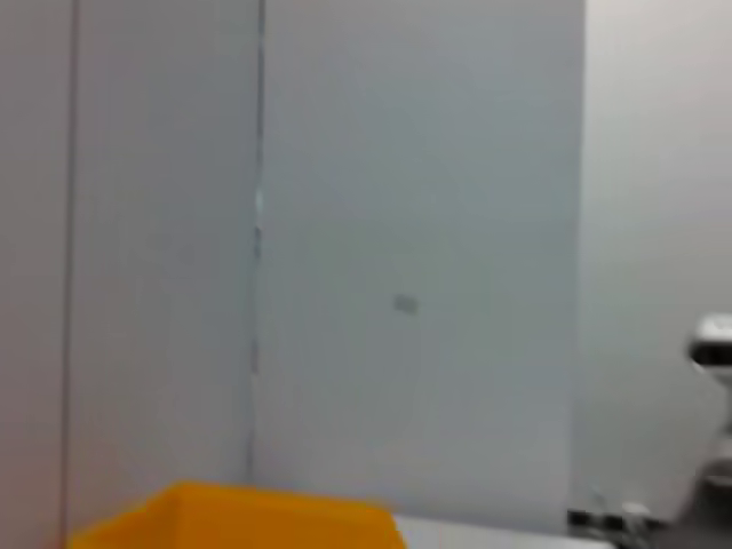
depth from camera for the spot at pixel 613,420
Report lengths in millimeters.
2490 millimeters
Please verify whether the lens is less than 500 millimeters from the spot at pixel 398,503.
No
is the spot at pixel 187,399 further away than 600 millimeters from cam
Yes
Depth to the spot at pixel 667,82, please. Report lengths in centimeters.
228.0 centimeters
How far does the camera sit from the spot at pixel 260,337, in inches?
35.7 inches
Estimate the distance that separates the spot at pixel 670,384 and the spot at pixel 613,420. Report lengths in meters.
0.230 meters
